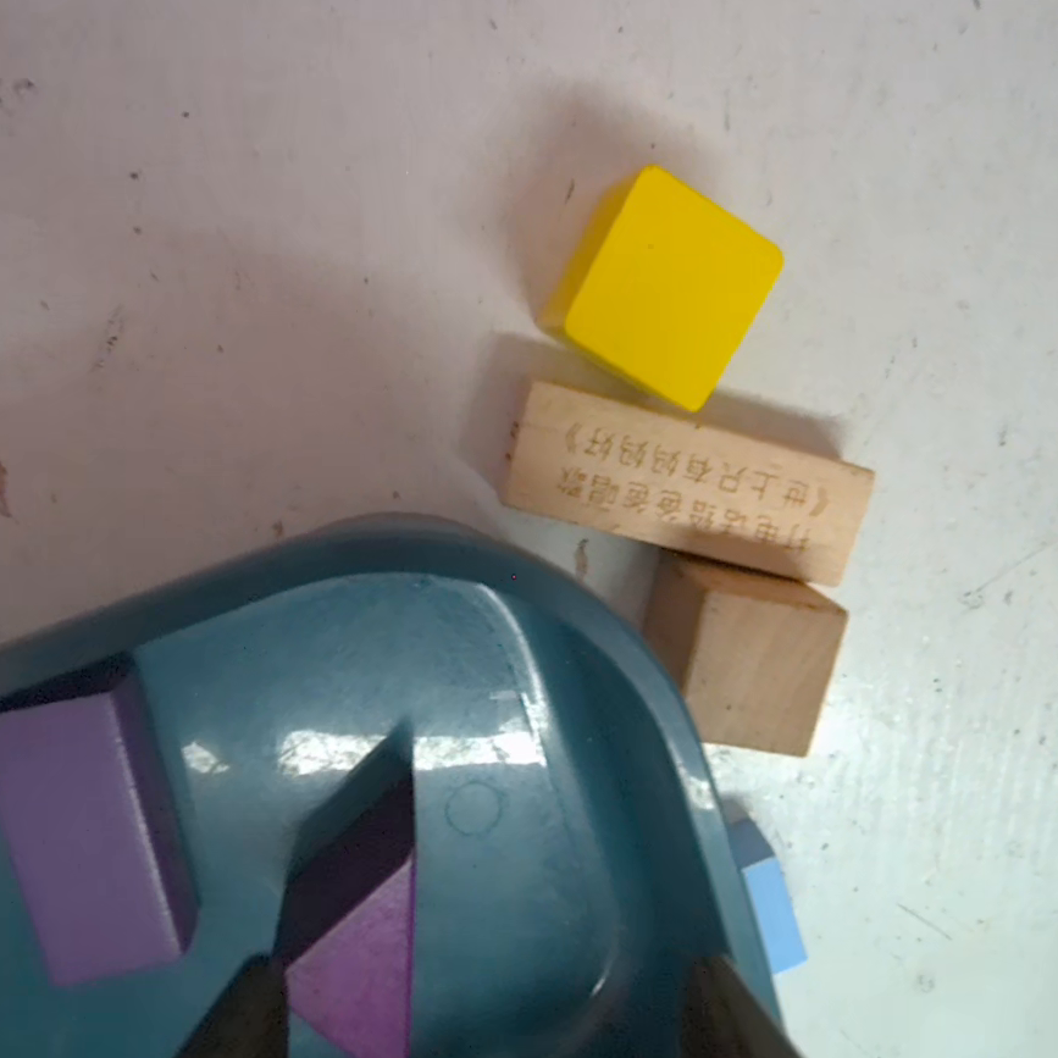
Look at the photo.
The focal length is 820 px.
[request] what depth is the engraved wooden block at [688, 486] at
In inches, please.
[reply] 6.5 in
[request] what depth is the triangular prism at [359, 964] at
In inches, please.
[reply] 6.6 in
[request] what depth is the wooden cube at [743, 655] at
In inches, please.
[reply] 6.2 in
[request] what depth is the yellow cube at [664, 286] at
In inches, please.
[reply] 5.5 in
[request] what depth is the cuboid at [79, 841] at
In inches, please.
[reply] 6.7 in
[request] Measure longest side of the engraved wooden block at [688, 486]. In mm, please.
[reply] 75 mm
